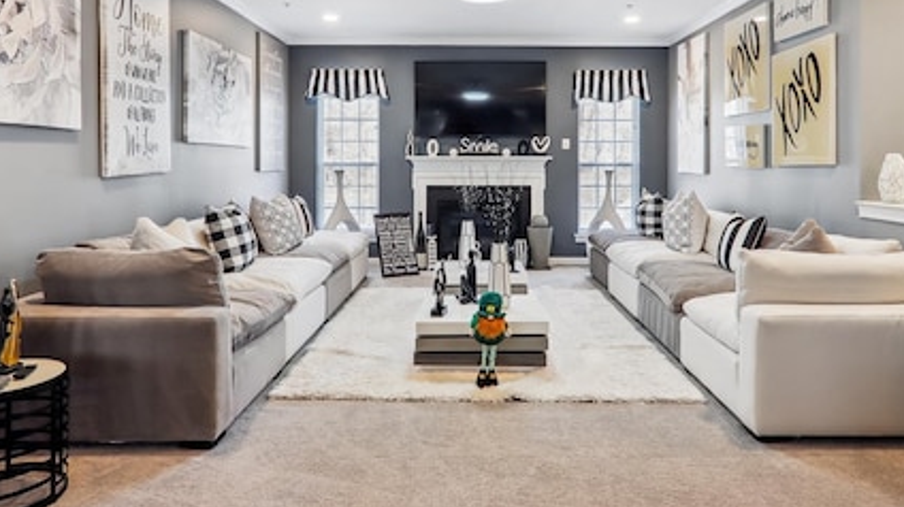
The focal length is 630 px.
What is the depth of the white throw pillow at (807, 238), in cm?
335.2
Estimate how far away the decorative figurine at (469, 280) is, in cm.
425.0
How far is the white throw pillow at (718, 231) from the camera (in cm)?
523.0
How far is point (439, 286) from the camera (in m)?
4.074
